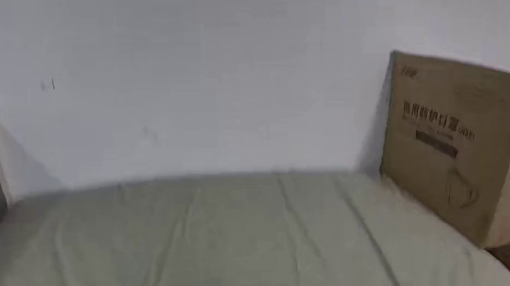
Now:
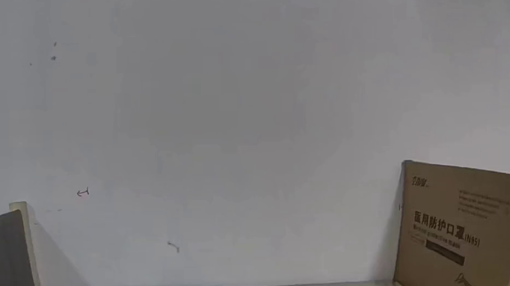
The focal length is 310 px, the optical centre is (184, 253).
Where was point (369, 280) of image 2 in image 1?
[356, 170]
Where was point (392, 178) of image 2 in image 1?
[380, 69]
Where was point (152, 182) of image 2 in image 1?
[124, 67]
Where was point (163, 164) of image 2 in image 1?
[136, 47]
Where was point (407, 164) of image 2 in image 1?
[395, 55]
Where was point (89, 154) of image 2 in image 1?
[52, 46]
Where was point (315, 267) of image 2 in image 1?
[301, 154]
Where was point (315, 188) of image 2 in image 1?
[301, 71]
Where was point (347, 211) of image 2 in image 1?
[334, 97]
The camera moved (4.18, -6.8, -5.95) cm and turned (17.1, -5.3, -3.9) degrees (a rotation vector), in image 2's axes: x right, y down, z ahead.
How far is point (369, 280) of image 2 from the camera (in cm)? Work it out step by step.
In image 1: (356, 170)
Lens distortion: too large to triangulate
Depth ≈ 114.1 cm
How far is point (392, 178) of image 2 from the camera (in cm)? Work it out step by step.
In image 1: (380, 69)
Lens distortion: too large to triangulate
Depth ≈ 102.0 cm
